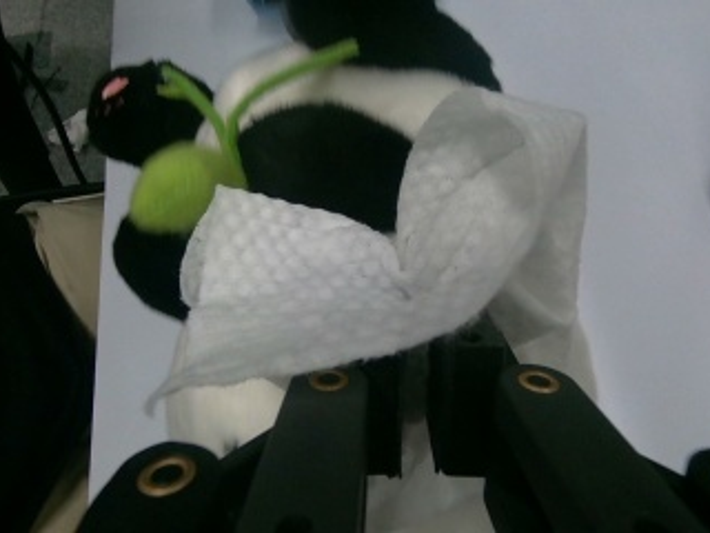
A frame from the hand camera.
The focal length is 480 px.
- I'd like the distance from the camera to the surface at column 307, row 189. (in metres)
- It's 0.133 metres away.
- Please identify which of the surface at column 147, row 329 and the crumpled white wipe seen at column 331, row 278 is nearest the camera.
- I'd say the crumpled white wipe seen at column 331, row 278.
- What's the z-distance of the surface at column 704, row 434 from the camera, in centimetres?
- Around 21.2 centimetres.
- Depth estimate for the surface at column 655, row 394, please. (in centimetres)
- 22.0 centimetres from the camera.
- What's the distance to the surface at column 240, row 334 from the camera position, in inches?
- 3.3 inches from the camera.
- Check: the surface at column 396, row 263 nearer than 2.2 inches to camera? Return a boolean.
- false
